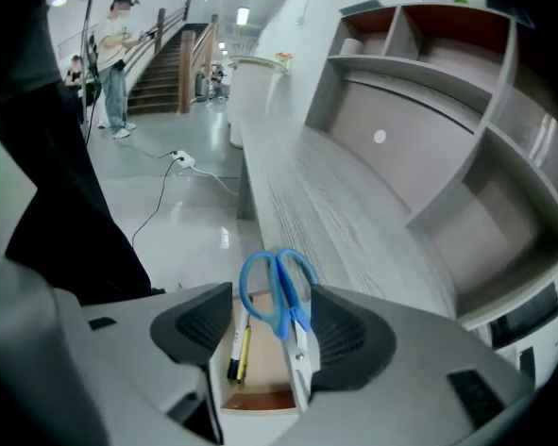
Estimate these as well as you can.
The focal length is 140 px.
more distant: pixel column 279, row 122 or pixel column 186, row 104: pixel column 186, row 104
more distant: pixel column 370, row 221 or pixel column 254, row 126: pixel column 254, row 126
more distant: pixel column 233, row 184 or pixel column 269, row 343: pixel column 233, row 184
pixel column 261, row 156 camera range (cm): 25.9
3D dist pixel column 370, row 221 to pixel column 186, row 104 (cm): 274.0
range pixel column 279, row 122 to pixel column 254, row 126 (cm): 19.5
